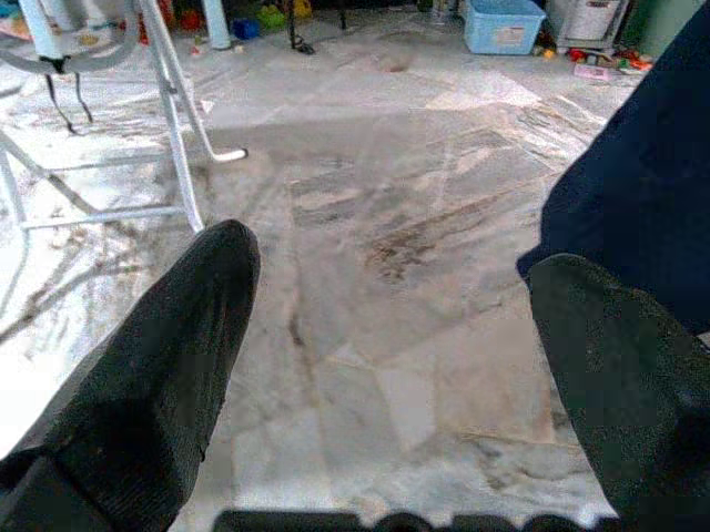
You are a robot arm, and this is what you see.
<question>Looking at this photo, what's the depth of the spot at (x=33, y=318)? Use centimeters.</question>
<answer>92cm</answer>
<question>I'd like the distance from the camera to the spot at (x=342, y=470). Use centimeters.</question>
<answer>73cm</answer>
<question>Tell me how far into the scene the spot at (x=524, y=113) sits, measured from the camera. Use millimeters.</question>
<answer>1570mm</answer>
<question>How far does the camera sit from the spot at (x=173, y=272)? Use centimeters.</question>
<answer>8cm</answer>
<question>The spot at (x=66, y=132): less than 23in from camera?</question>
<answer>no</answer>
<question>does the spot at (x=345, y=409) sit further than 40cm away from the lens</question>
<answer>yes</answer>
